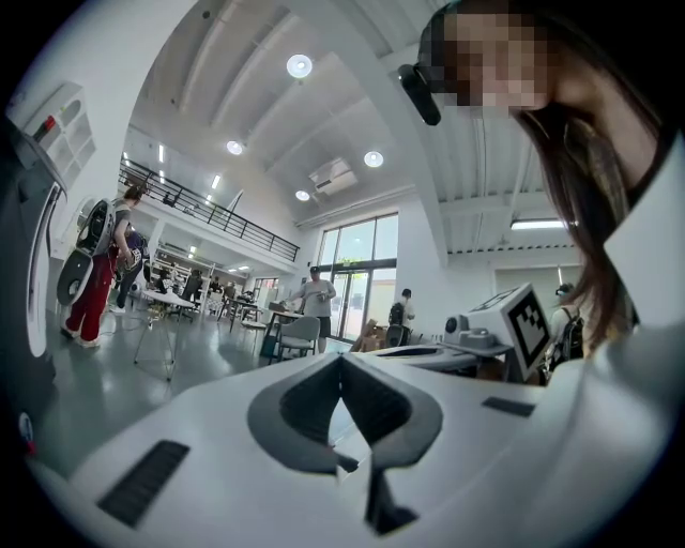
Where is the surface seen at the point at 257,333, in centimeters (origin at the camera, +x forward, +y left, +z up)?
(333.9, 193.7, -141.3)

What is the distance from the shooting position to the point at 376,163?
12.594 ft

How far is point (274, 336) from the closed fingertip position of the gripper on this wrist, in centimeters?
260.0

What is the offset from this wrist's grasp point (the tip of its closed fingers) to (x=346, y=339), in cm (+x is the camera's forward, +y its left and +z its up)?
(455.1, -13.5, -200.0)

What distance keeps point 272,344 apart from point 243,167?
641.6 centimetres

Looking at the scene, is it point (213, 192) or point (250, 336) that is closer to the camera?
point (250, 336)

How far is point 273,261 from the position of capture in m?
5.886

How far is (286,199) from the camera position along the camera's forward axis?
6.547 meters

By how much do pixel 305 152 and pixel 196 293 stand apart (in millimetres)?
5156

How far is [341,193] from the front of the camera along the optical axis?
584.2 cm

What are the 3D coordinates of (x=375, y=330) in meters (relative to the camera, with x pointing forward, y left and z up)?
(3.600, -0.786, -1.358)

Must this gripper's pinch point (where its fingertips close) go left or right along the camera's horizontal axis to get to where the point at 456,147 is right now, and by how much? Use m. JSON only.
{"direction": "right", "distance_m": 1.152}

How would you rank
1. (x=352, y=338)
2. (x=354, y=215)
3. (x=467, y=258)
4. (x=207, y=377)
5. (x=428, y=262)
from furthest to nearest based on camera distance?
(x=354, y=215) > (x=352, y=338) > (x=428, y=262) > (x=467, y=258) > (x=207, y=377)

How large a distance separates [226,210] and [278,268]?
9.264ft

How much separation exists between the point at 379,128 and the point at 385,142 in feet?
1.460

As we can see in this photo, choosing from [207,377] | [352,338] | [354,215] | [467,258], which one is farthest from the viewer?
[354,215]

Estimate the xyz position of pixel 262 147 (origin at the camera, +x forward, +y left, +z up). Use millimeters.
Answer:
(4499, 2773, 4419)

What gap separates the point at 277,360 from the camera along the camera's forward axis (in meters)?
1.941

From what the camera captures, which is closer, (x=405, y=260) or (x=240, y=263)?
(x=405, y=260)

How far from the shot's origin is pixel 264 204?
19.667ft

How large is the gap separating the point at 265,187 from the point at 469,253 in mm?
7273

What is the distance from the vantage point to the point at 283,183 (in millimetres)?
5953

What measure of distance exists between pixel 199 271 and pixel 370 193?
17.419 feet

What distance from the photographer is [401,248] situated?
162.37 inches

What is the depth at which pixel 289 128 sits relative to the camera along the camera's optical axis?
12.706 ft

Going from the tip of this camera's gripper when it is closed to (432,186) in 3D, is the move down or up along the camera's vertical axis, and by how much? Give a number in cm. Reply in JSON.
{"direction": "up", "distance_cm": 109.3}
